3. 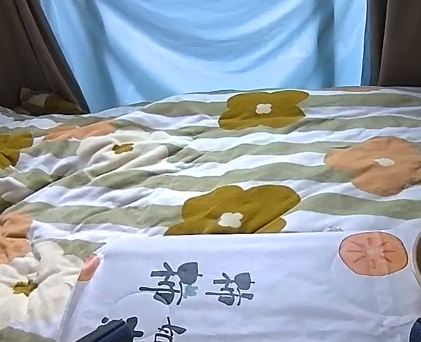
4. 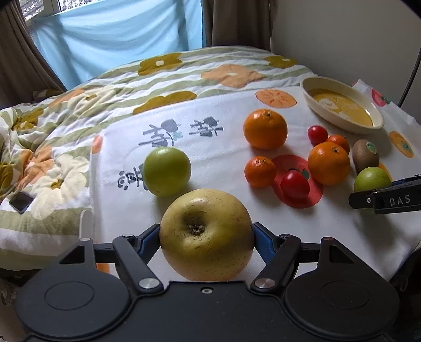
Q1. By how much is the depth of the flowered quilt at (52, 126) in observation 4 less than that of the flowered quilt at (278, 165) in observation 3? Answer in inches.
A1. 14.0 inches.

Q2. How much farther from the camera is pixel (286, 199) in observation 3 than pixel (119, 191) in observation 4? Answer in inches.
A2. 27.2 inches.

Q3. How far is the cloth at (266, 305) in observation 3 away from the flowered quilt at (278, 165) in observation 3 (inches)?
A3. 25.6 inches.

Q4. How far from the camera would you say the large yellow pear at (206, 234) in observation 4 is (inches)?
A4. 4.6 inches.

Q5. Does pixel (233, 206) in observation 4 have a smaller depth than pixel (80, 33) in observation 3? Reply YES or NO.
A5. YES.

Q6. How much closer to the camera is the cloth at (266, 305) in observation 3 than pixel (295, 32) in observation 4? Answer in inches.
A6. 19.8 inches.

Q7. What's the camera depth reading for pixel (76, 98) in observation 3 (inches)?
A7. 72.0 inches.

